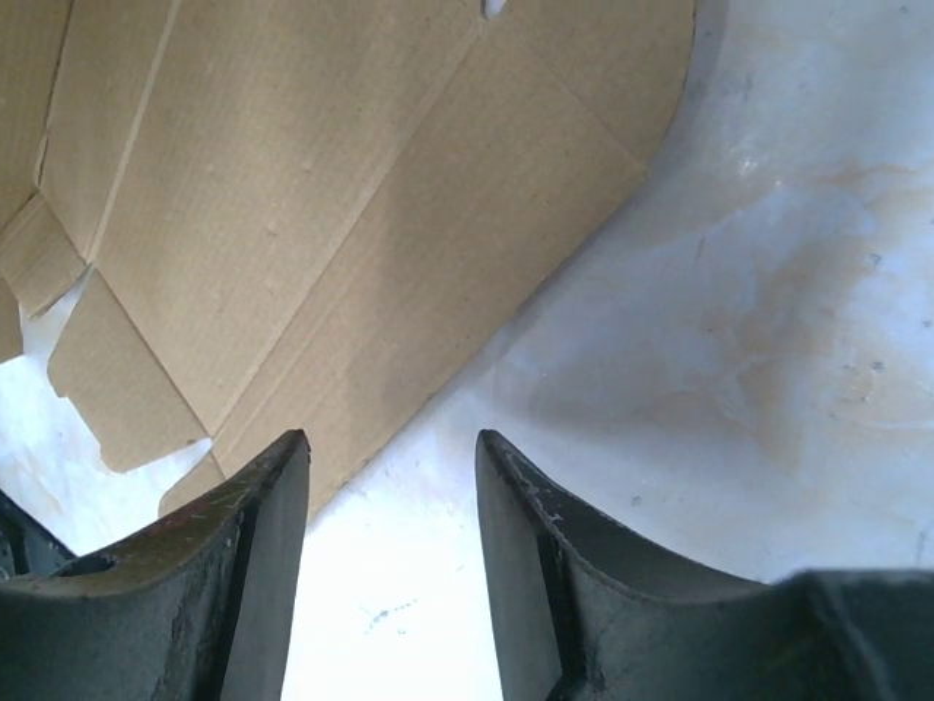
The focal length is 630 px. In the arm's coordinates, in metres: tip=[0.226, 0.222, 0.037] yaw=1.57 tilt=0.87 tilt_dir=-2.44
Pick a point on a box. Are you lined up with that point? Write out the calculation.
Box: at (307, 174)
Going straight down, the gripper lands at: (448, 414)
Offset right in the picture ≈ -0.047 m
Offset up in the picture ≈ 0.062 m
Picture right, in the arm's axes = (cos(yaw), sin(yaw)) = (cos(1.57), sin(1.57)) = (0.001, 1.000)
Picture up, in the arm's axes = (-sin(yaw), cos(yaw)) = (-1.000, 0.001)
Move = offset right * picture right + offset up * picture up = -0.047 * (0.001, 1.000) + 0.062 * (-1.000, 0.001) = (-0.062, -0.047) m
Target = tip + move = (0.226, 0.222) + (-0.062, -0.047) = (0.164, 0.175) m
Length of the move = sqrt((-0.062)^2 + (-0.047)^2) = 0.078 m
Lined up (within 0.02 m)? 0.078 >= 0.02, so no
